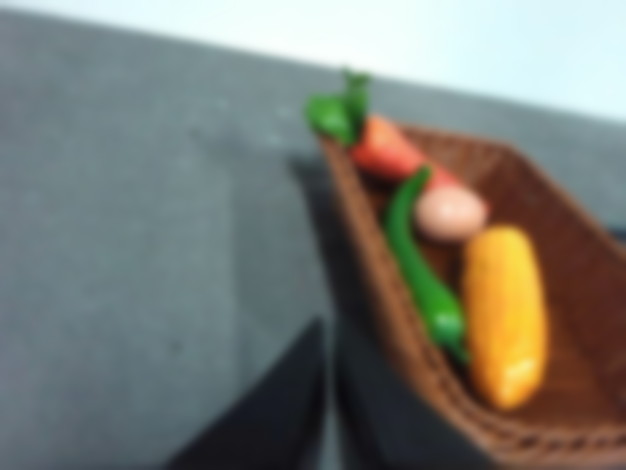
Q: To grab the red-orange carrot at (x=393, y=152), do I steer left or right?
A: right
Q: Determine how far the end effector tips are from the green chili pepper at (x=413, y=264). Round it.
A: 18 cm
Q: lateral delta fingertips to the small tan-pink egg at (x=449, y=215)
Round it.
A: right by 9 cm
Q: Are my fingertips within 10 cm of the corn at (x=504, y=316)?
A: no
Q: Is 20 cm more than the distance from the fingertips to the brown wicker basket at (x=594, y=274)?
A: no
